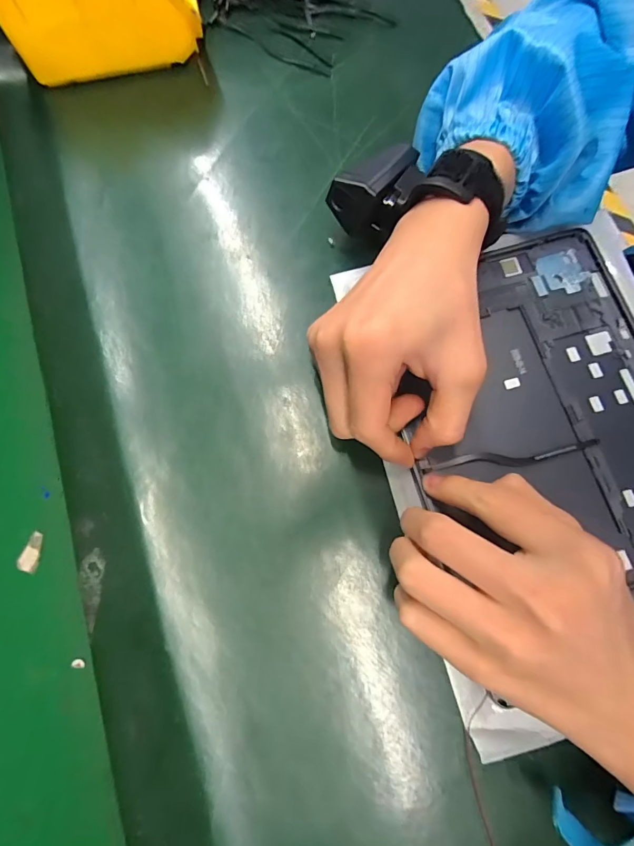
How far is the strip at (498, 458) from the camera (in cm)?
25.2
